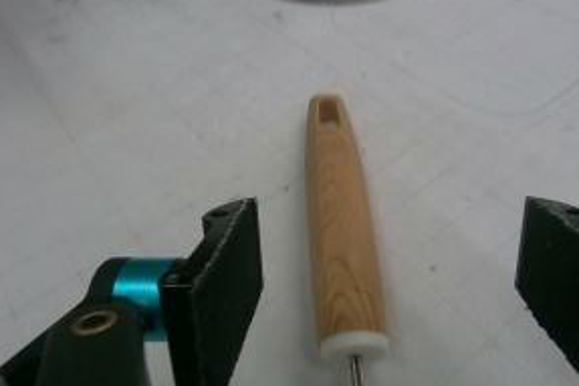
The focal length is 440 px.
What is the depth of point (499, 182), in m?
0.18
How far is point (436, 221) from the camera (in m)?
0.17
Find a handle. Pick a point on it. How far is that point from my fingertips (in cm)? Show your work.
Where the fingertips would meet: pixel (379, 237), depth ≈ 11.2 cm
Handle: pixel (343, 253), depth ≈ 14.0 cm
Forward = object depth − fingertip depth = 14.0 − 11.2 = 2.8 cm
Right of the fingertips ≈ -0.9 cm
Down from the fingertips ≈ 0.7 cm
Distance = √(forward² + right² + down²) = √(2.8² + (-0.9)² + 0.7²) = 3.0 cm
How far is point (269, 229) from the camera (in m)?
0.17
